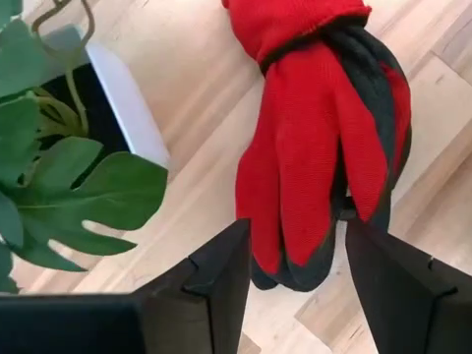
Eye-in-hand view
The off-center distance of the red gloves from the gripper centerline is 1.1 centimeters right.
